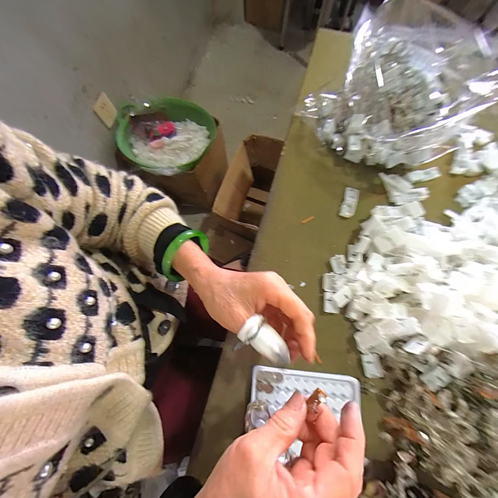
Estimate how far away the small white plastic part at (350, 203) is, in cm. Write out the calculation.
Edge pixels: (353, 188), (345, 218)
Actual size ≈ 5.3 cm
Size in the image = √((353 − 345)² + (218 − 188)²) = 31 px
Focal length ≈ 210 px
Distance from the camera = focal length × actual size ÷ size in the image = 210 × 5.3 ÷ 31 = 35.9 cm
